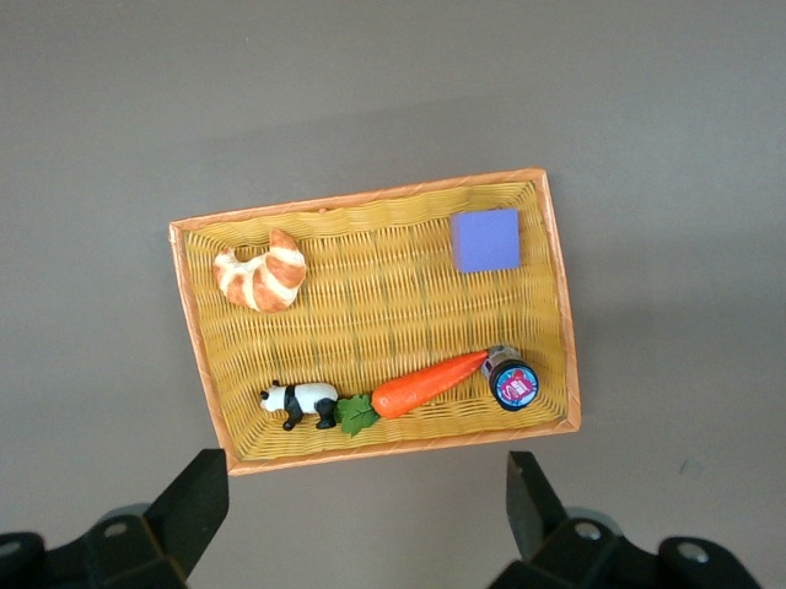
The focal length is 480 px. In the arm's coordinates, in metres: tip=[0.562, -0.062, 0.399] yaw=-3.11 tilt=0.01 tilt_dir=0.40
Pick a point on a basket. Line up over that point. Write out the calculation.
Basket: pixel (383, 309)
Spot straight below the gripper: (392, 321)
Error right in the image ≈ -0.011 m
Error up in the image ≈ 0.014 m
Image right, in the arm's axes = (cos(yaw), sin(yaw)) = (cos(-3.11), sin(-3.11)) = (-1.000, -0.032)
Image up, in the arm's axes = (-sin(yaw), cos(yaw)) = (0.032, -1.000)
Move = error right * image right + error up * image up = -0.011 * (-1.000, -0.032) + 0.014 * (0.032, -1.000) = (0.011, -0.014) m
Goal = tip + move = (0.562, -0.062) + (0.011, -0.014) = (0.573, -0.076) m
Length of the move = sqrt(0.011^2 + (-0.014)^2) = 0.018 m
Lined up before moving (within 0.02 m)? 0.018 < 0.02, so yes
